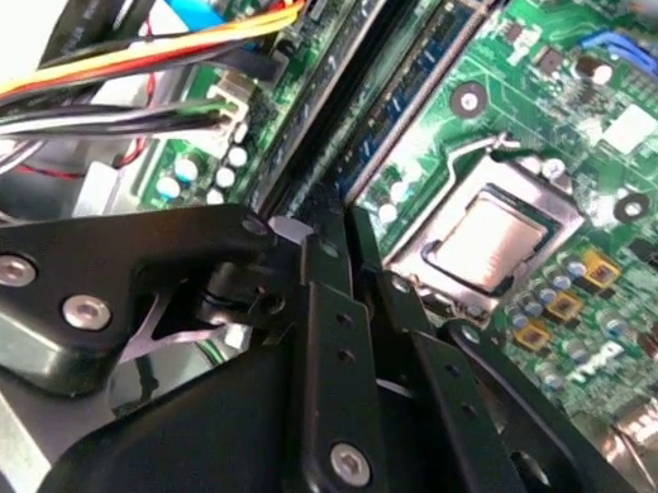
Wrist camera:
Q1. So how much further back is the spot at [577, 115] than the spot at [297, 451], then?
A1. Approximately 0.103 m

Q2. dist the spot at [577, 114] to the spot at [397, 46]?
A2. Approximately 0.064 m

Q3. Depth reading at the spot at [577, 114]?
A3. Approximately 0.168 m

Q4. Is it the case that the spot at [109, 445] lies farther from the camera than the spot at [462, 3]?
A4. No

